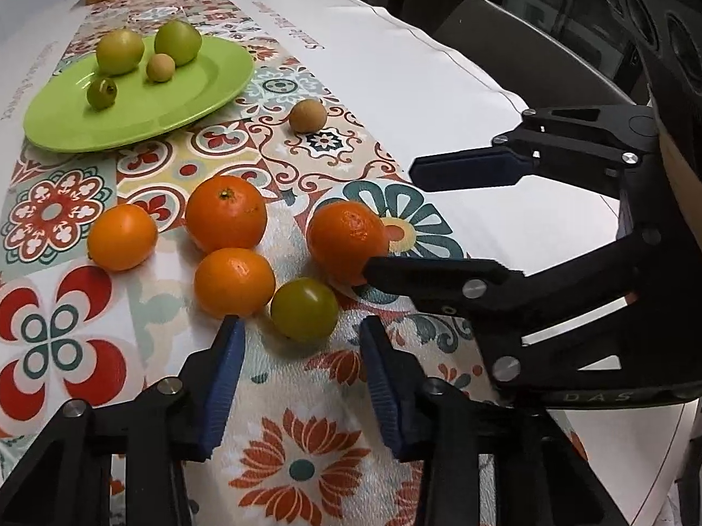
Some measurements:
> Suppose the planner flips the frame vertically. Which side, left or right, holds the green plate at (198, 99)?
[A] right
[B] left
B
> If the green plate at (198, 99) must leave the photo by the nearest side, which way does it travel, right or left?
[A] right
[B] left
B
